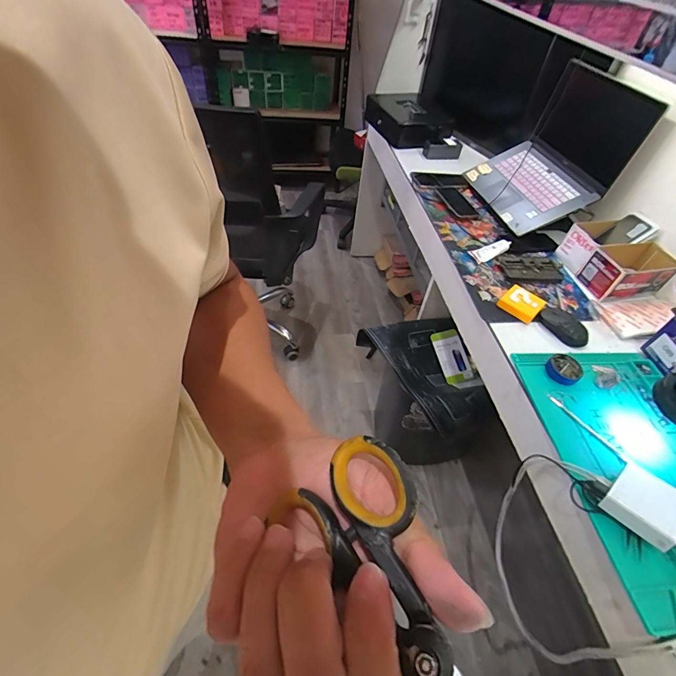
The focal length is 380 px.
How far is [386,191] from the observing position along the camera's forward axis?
5.637 ft

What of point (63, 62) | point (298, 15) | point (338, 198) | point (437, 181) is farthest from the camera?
point (338, 198)

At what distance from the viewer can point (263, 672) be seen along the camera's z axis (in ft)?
0.444

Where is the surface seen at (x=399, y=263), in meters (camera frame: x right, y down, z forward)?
(0.312, -0.380, 1.919)

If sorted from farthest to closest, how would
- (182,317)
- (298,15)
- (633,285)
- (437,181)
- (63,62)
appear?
1. (298,15)
2. (437,181)
3. (633,285)
4. (182,317)
5. (63,62)

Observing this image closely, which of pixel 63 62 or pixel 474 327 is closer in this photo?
pixel 63 62

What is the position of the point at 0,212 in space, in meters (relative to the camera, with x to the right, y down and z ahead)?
(-0.122, -0.045, 0.136)

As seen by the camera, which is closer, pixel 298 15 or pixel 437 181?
pixel 437 181

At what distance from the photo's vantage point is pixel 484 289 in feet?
2.877

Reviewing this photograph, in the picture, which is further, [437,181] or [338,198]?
[338,198]

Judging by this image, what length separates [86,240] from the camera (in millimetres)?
163

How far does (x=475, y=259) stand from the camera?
938 millimetres

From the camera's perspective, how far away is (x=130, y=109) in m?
0.175

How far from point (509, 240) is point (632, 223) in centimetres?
28.6

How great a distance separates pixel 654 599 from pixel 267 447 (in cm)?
58.2

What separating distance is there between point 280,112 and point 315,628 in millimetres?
2419

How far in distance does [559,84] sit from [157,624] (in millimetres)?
1135

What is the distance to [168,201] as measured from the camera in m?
0.202

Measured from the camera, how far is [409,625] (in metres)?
0.148

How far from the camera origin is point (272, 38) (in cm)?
173.9

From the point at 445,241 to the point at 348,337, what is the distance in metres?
0.812

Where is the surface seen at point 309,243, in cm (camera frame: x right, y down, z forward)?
(-10.5, -34.5, 137.2)

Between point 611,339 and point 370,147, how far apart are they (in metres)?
1.160
